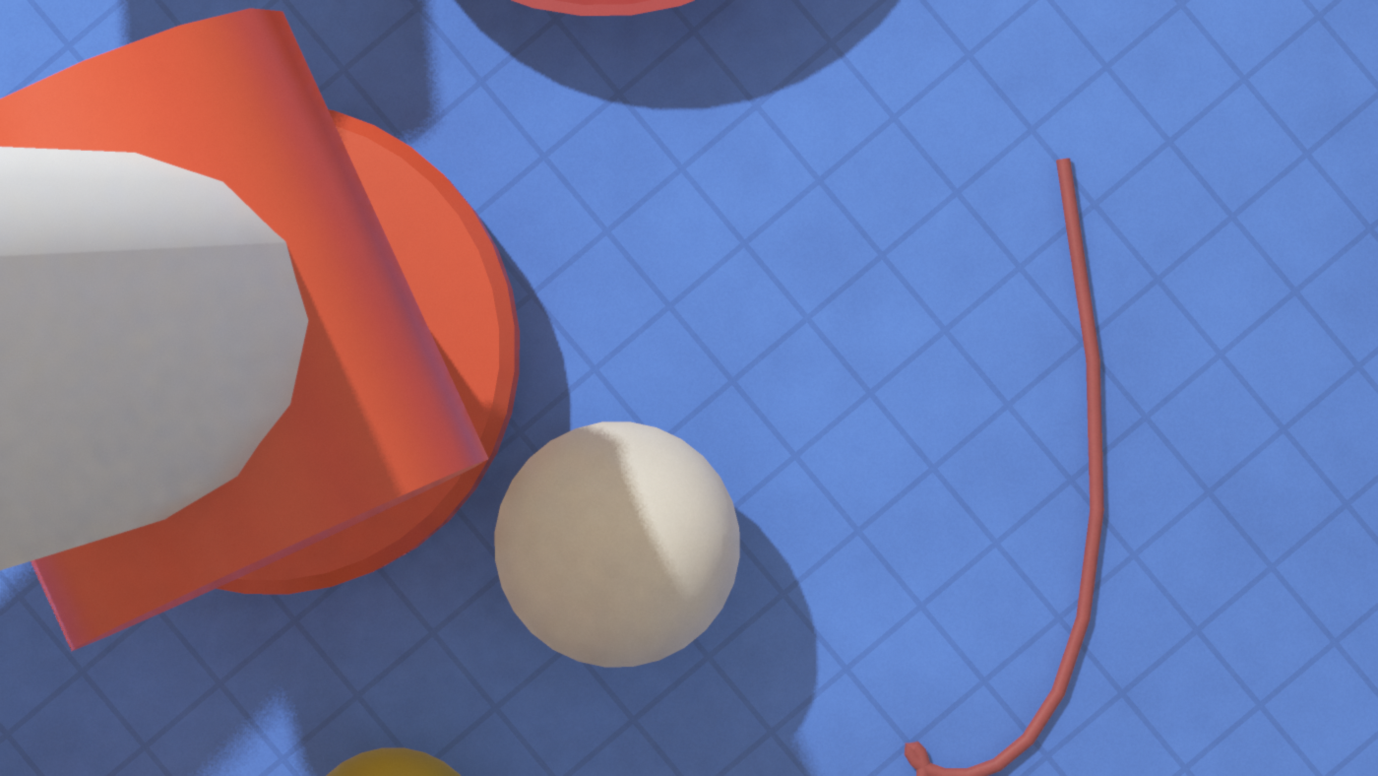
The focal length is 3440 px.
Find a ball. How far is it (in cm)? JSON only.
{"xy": [617, 544], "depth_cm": 90.1}
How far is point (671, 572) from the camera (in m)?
0.905
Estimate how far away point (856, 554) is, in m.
0.968
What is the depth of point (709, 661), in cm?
96.8
